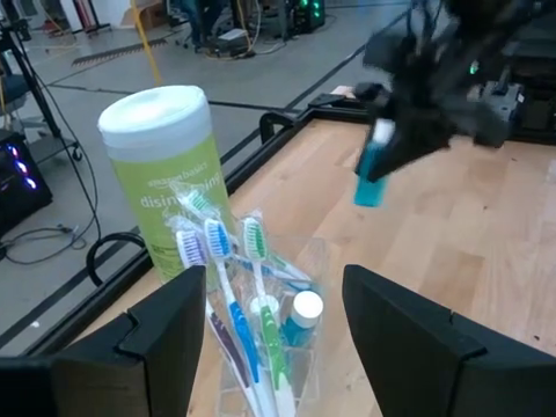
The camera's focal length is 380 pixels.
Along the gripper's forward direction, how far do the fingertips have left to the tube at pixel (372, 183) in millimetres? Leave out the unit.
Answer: 285
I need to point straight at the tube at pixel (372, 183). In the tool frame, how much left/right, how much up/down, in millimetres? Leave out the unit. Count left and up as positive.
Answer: [-130, -51]
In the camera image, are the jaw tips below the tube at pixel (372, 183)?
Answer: yes
